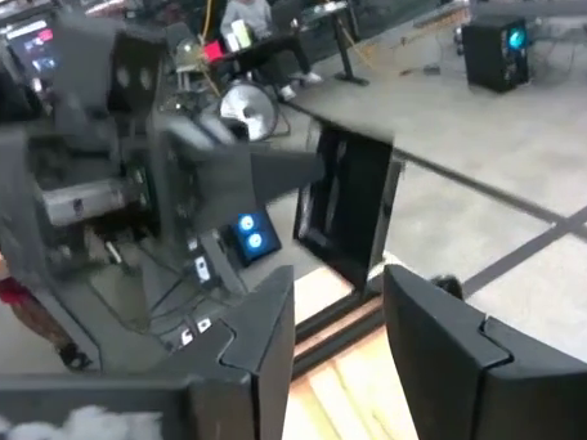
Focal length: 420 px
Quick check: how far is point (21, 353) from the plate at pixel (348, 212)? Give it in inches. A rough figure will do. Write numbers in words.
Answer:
one hundred eight inches
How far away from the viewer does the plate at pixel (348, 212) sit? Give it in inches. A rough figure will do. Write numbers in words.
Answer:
eight inches
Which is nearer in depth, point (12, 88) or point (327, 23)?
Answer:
point (12, 88)
